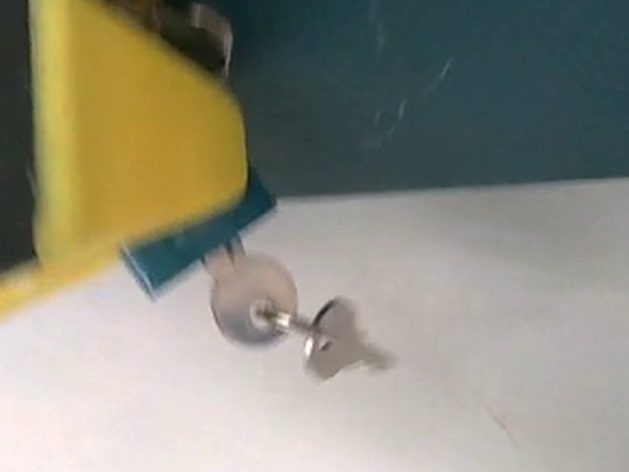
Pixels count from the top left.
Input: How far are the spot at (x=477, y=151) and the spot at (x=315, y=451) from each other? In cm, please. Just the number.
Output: 8.3
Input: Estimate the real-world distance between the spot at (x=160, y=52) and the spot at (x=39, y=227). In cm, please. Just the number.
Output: 3.2
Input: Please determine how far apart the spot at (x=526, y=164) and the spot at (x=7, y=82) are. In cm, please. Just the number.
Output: 8.6
